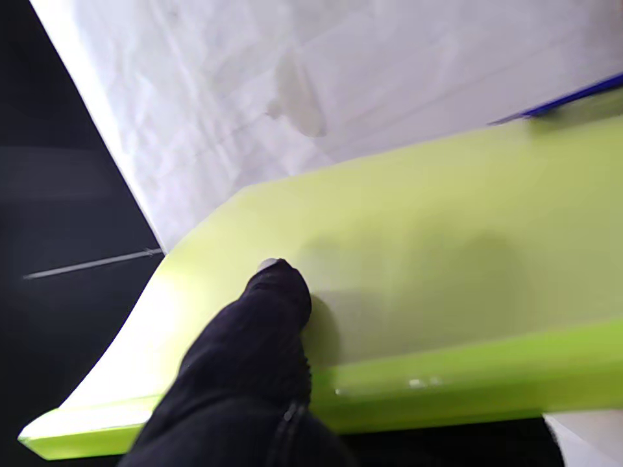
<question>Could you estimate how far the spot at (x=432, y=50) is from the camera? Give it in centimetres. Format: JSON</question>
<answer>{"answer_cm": 50.7}</answer>
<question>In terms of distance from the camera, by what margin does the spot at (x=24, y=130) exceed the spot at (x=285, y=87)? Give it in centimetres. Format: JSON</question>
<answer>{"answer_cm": 162.5}</answer>
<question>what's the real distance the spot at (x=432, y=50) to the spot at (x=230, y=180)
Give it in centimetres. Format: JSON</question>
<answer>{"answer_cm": 41.6}</answer>
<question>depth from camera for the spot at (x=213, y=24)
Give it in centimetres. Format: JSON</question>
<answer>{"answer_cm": 61.8}</answer>
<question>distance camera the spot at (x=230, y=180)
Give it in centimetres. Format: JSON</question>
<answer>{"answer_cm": 70.4}</answer>
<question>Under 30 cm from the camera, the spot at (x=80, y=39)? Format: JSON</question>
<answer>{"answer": false}</answer>
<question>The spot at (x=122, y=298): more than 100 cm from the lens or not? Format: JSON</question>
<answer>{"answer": true}</answer>
